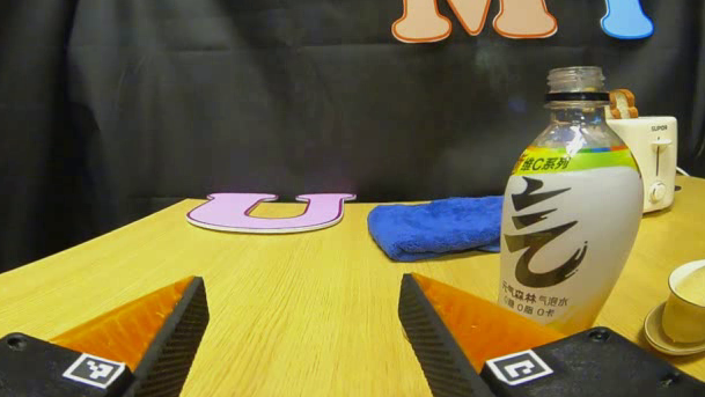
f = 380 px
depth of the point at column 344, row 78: 70 centimeters
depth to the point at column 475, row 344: 11 centimeters
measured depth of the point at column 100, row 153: 64 centimeters
